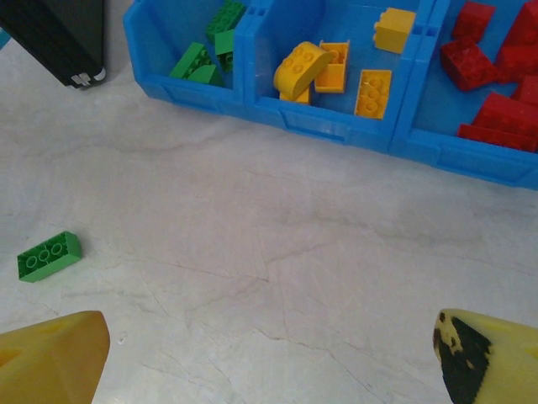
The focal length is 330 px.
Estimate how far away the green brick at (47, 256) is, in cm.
39.2
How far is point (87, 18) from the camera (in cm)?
47.4
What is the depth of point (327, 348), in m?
0.29
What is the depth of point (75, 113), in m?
0.48
